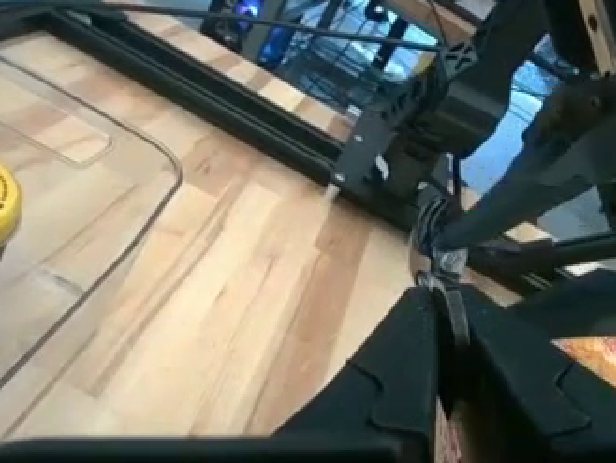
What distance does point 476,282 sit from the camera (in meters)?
0.59

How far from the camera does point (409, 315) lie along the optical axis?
0.09 metres

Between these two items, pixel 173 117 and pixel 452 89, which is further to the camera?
pixel 173 117

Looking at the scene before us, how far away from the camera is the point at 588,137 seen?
18.7 centimetres

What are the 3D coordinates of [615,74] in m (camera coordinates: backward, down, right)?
(-0.192, -0.053, 0.104)

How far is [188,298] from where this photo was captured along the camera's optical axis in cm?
41.0

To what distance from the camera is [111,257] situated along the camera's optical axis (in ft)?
1.34

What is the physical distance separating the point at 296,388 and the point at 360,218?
0.762 feet

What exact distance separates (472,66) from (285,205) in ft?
0.67

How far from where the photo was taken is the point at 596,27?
198mm

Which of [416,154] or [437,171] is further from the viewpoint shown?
[437,171]

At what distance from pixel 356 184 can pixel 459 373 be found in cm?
50.4

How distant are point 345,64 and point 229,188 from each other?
8.034 ft

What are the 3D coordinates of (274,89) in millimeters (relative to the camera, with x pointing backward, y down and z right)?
(-715, -167, -37)

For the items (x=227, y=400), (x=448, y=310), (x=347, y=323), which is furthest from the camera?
(x=347, y=323)

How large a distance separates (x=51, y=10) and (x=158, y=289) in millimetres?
334

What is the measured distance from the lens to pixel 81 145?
48.6 centimetres

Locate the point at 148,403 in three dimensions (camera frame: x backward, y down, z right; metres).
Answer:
(-0.338, 0.091, -0.082)

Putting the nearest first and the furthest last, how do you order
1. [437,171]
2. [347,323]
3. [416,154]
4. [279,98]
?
[347,323] → [416,154] → [437,171] → [279,98]

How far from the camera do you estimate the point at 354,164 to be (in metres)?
0.60

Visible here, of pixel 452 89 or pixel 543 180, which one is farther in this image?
pixel 452 89

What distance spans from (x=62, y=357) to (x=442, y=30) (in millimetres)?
1545

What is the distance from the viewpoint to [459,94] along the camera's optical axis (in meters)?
0.51
